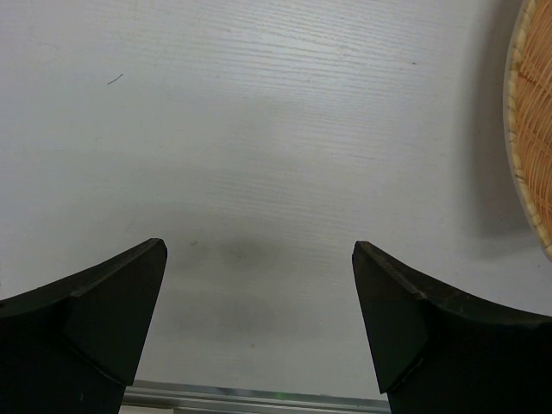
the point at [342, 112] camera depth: 25.5 centimetres
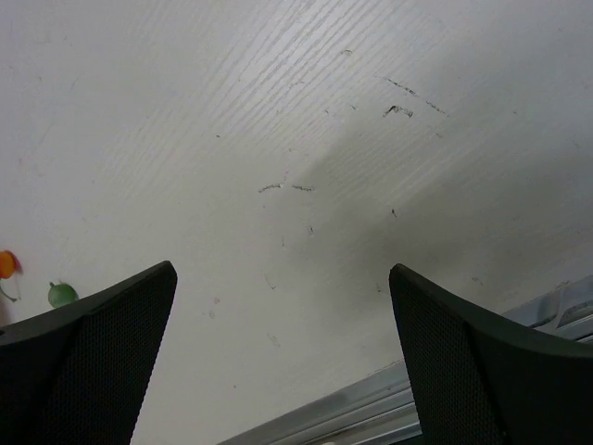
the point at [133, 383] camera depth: 11.3 centimetres
